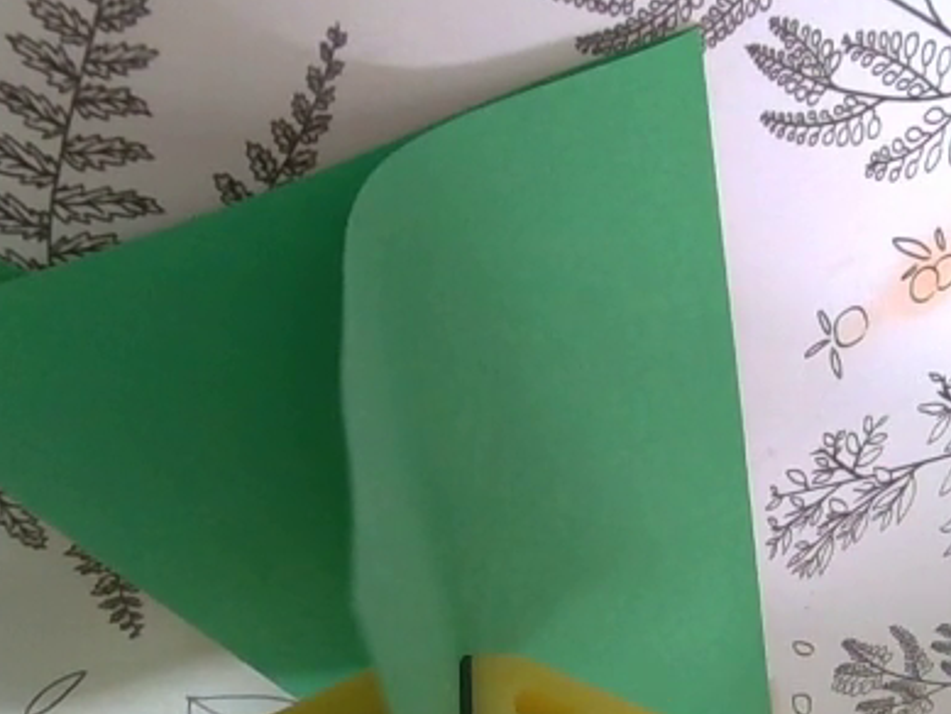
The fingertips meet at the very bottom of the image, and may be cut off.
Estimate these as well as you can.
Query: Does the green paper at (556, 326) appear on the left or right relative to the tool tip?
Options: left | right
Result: right
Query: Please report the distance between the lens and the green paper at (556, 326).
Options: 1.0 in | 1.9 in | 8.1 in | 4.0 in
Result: 4.0 in
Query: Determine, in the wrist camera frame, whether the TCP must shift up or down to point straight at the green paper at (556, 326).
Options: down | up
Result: up
